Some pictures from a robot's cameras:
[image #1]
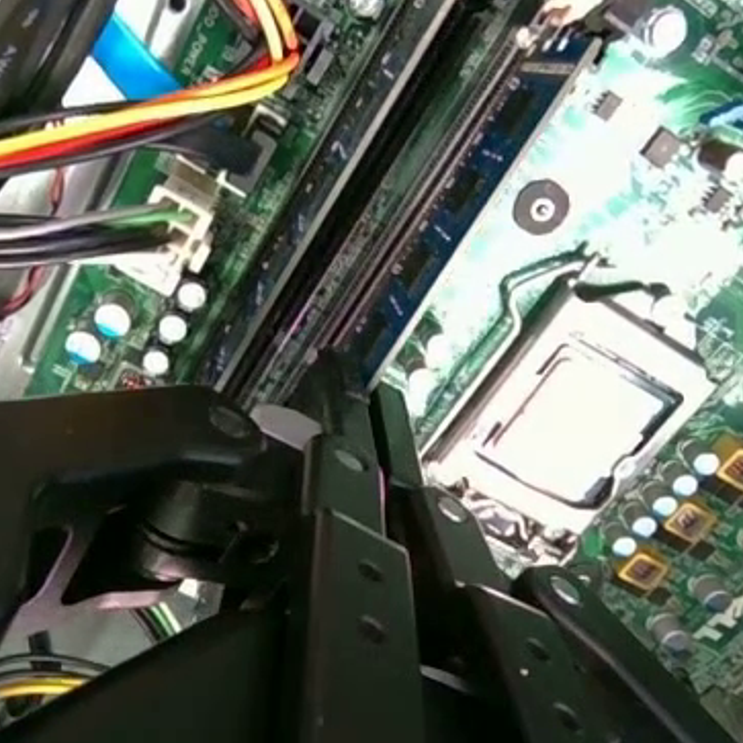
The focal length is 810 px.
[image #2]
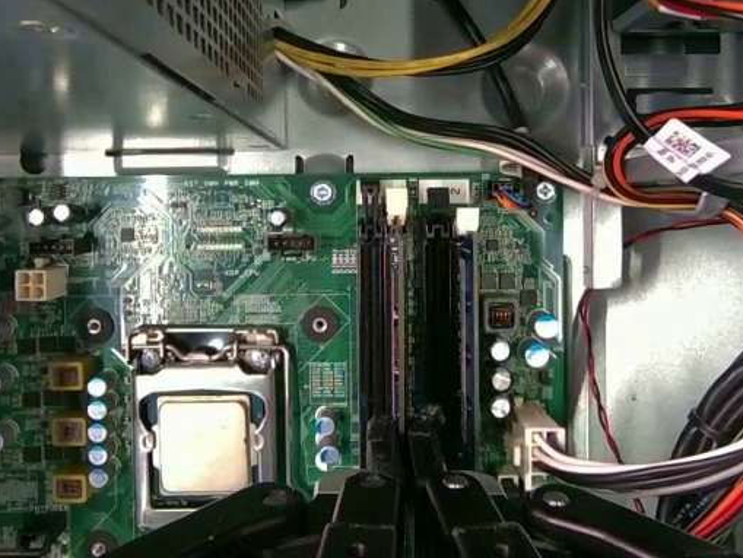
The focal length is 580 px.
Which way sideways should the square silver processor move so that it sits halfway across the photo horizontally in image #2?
right
